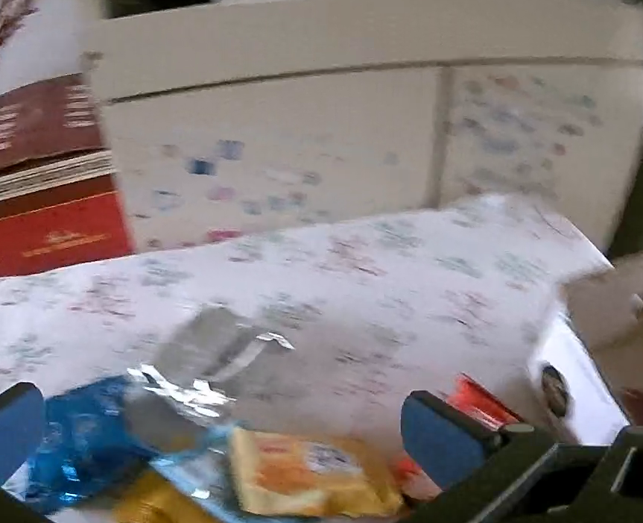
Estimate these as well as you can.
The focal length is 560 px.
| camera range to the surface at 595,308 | 33 cm |
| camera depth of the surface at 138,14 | 34 cm |
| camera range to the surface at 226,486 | 26 cm |
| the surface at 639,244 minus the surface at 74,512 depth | 37 cm |
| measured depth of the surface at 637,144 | 52 cm |
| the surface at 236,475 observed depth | 27 cm |
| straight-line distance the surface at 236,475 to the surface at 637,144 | 52 cm |
